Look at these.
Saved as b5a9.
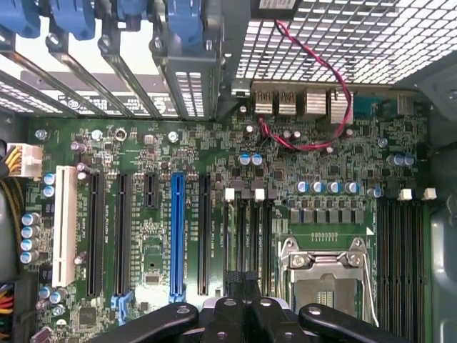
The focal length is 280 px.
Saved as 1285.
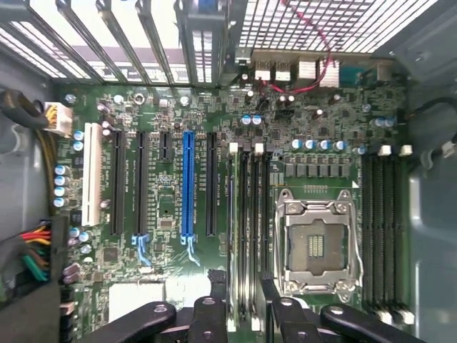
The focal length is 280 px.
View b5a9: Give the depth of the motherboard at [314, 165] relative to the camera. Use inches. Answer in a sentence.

From where the picture was taken, the motherboard at [314, 165] is about 9.0 inches away.

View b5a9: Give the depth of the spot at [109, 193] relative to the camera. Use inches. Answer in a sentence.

From where the picture was taken, the spot at [109, 193] is about 8.6 inches away.

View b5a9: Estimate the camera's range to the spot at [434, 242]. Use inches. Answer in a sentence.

The camera depth at the spot at [434, 242] is 9.1 inches.

